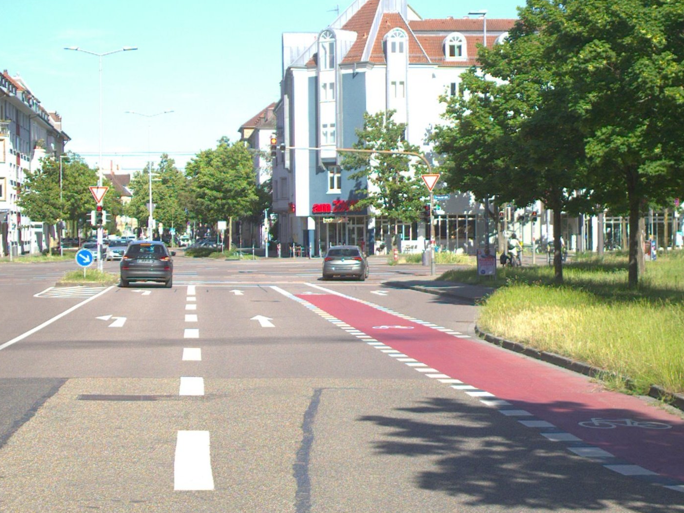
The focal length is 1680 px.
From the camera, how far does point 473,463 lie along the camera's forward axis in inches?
469

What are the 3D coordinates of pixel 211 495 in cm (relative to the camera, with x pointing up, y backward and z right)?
(-147, -1041, -81)

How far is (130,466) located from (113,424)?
255cm

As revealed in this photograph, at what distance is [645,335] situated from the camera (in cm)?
2018

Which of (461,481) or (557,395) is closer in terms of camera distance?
(461,481)

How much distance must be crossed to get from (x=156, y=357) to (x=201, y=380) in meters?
3.78

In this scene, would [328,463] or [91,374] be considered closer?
[328,463]

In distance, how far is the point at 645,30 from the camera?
3622cm

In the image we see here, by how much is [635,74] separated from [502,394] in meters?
20.0

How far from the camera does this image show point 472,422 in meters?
14.6

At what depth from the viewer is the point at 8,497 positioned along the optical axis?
33.4 feet

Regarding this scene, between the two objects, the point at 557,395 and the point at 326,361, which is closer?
the point at 557,395

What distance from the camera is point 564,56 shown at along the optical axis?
43867 mm

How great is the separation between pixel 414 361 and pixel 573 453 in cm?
1011

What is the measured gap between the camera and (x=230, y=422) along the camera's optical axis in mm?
14478

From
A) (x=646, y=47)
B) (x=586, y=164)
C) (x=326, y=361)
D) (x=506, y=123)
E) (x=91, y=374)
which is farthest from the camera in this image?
(x=506, y=123)

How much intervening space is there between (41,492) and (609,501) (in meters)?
3.46

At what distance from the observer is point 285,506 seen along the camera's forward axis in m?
9.94

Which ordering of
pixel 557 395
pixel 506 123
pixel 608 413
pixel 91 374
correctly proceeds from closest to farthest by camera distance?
pixel 608 413
pixel 557 395
pixel 91 374
pixel 506 123

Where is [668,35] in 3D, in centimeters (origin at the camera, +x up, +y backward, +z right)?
(454, -3486, 674)

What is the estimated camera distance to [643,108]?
1493 inches

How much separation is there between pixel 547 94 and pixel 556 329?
20.9 metres

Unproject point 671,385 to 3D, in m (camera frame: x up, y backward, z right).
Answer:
(-1.33, -17.43, 3.41)
